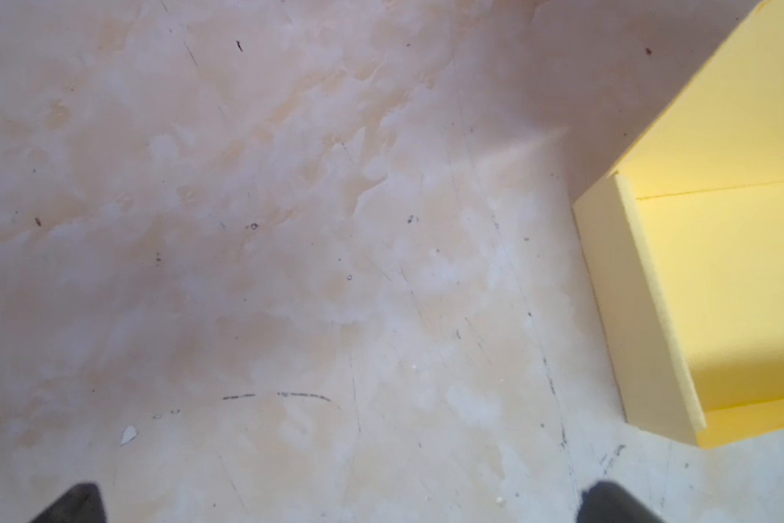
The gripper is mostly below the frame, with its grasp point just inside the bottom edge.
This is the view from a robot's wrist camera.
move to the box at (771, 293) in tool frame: Right 0.22m, then down 0.05m, then forward 0.14m.
